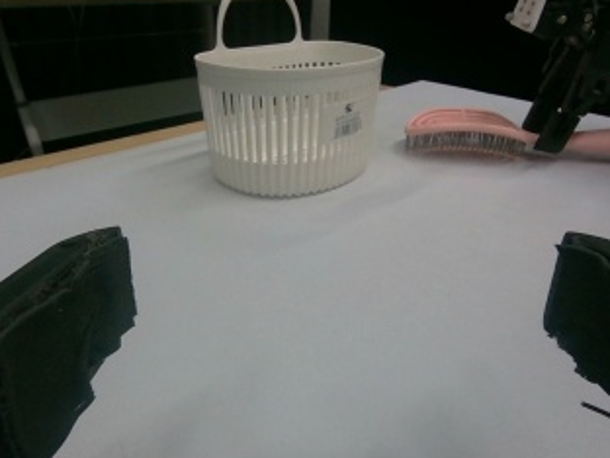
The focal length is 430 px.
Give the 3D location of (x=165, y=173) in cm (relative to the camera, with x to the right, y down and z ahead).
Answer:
(-12.8, -5.1, 38.6)

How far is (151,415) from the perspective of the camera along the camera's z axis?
0.17 m

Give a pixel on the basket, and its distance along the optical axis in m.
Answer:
(290, 112), 0.306 m

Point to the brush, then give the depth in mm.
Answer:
(470, 132), 422 mm

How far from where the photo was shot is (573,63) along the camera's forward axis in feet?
1.29

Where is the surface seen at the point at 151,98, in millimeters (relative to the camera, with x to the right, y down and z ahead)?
(-654, -554, 1792)

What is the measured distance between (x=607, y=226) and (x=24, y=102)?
173.6cm

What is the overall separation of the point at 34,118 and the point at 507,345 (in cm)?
178.1

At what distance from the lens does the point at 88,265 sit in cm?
7.3

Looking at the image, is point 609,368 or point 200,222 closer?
point 609,368

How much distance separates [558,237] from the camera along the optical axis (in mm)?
300

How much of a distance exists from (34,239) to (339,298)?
0.700 ft

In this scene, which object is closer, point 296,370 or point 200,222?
point 296,370

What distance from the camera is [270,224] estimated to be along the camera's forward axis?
0.31 meters

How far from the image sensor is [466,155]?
0.44 m

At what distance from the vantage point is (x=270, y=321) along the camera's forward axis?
0.22 m

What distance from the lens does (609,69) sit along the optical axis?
34.8 centimetres

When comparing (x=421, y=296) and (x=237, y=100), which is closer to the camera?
(x=421, y=296)

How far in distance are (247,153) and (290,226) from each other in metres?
0.07
